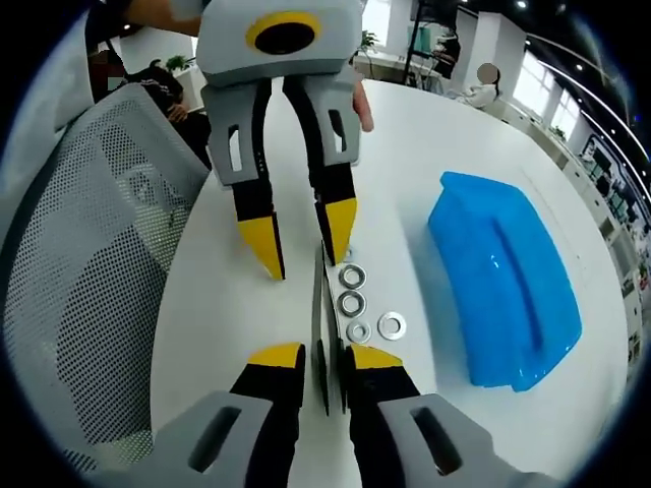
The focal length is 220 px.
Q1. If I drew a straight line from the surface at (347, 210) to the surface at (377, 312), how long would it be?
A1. 71 mm.

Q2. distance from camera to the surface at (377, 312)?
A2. 139 mm.

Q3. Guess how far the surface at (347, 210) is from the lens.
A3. 130 mm.

